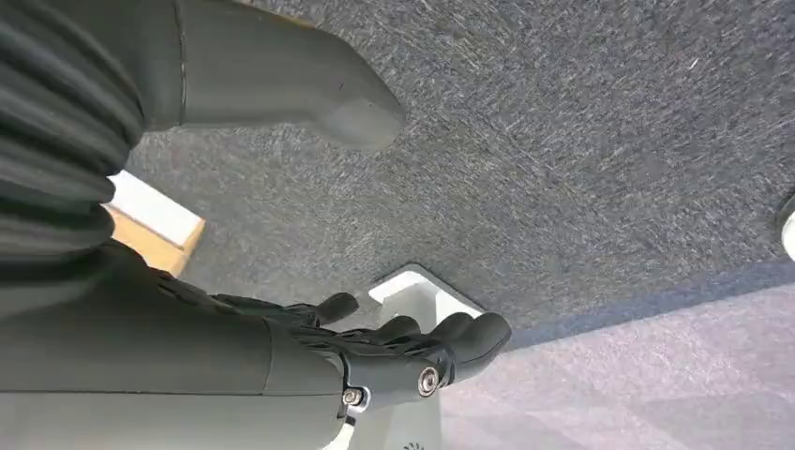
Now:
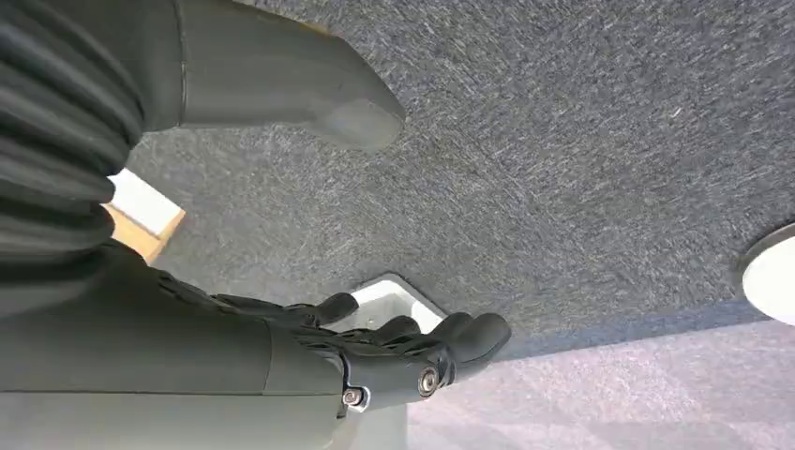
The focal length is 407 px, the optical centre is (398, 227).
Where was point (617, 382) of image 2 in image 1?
[655, 358]
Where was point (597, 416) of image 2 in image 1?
[637, 395]
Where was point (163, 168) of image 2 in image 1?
[180, 179]
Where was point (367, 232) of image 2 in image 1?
[384, 224]
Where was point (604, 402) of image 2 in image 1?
[643, 380]
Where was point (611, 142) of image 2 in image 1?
[626, 103]
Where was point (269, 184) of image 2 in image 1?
[283, 184]
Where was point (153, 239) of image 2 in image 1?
[177, 250]
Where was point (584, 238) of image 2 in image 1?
[607, 208]
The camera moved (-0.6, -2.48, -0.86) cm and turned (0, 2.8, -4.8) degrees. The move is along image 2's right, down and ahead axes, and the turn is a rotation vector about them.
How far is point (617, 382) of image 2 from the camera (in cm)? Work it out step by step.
In image 1: (655, 358)
Lens distortion: small
Corrected for the turn = (655, 358) rotated by (0, -2.8, 4.8) degrees = (617, 374)
Shift in y = 374 - 382 = -8 px, too small to triangulate
Estimated depth ≈ 105.3 cm
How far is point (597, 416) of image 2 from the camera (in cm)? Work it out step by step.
In image 1: (637, 395)
Lens distortion: small
Corrected for the turn = (637, 395) rotated by (0, -2.8, 4.8) degrees = (597, 409)
Shift in y = 409 - 416 = -7 px, too small to triangulate
Estimated depth ≈ 119.9 cm
